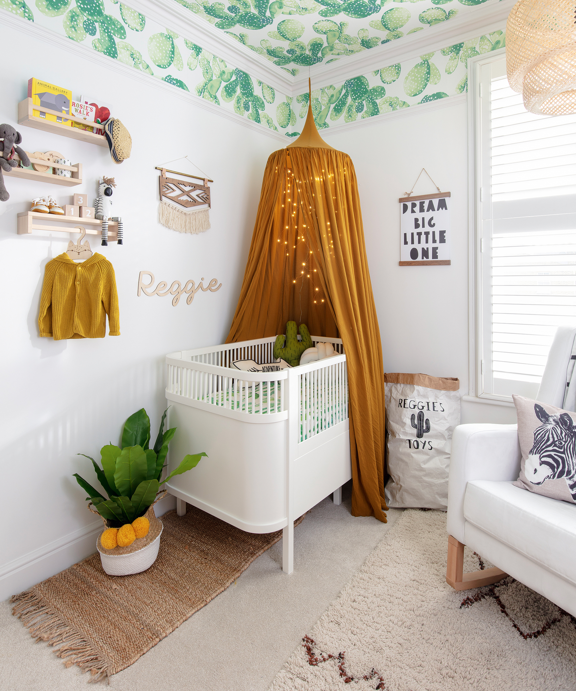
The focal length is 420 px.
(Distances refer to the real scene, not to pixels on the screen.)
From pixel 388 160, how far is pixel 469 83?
1.86 ft

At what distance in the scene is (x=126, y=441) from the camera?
206 centimetres

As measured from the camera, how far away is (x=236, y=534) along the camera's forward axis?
7.15ft

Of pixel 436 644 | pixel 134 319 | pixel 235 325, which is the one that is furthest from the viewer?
pixel 235 325

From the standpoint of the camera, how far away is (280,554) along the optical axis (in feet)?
6.70

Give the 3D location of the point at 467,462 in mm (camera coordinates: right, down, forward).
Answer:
(724, 472, 1691)

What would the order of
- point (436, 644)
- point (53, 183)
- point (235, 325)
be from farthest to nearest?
1. point (235, 325)
2. point (53, 183)
3. point (436, 644)

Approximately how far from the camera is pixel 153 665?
143 cm

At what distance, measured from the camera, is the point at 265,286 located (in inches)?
105

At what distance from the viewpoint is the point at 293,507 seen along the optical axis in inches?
74.9

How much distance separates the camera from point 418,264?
2598 millimetres

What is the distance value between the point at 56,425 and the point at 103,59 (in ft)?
5.53

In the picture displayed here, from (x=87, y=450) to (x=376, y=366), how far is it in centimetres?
159

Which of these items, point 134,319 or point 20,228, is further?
point 134,319

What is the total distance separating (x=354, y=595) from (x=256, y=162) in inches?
99.9

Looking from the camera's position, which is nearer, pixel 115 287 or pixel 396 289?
pixel 115 287

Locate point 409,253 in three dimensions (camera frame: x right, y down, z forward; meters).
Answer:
(0.76, -0.57, 2.62)

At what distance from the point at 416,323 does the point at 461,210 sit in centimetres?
70

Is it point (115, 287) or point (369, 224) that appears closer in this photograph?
point (115, 287)

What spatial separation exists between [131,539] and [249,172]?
2.23 m

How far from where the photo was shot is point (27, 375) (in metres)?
1.78

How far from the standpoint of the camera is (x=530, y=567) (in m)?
1.43

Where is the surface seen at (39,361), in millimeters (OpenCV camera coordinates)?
(-1077, 69, 1820)
